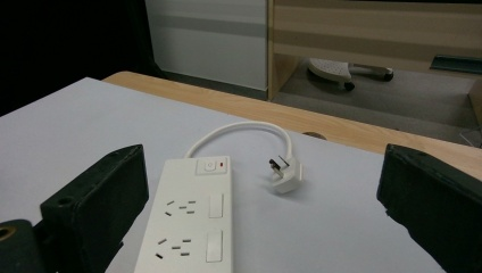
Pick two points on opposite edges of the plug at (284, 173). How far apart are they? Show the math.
Real size ≈ 3.4 cm
Opposite edges: (273, 175), (301, 172)
Size in pixels = √((301 − 273)² + (175 − 172)²) = 28 px
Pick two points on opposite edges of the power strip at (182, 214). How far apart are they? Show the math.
Real size ≈ 8.4 cm
Opposite edges: (150, 214), (231, 214)
Size in pixels = 231 − 150 = 81 px
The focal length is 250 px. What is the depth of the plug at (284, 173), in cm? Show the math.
Depth = focal length × real size ÷ size in pixels = 250 × 3.4 ÷ 28 = 30.4 cm
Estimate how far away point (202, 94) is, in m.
0.54
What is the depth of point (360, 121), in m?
1.43
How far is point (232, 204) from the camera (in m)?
0.26
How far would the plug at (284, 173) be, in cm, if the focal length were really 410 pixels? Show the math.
Depth = focal length × real size ÷ size in pixels = 410 × 3.4 ÷ 28 = 49.8 cm
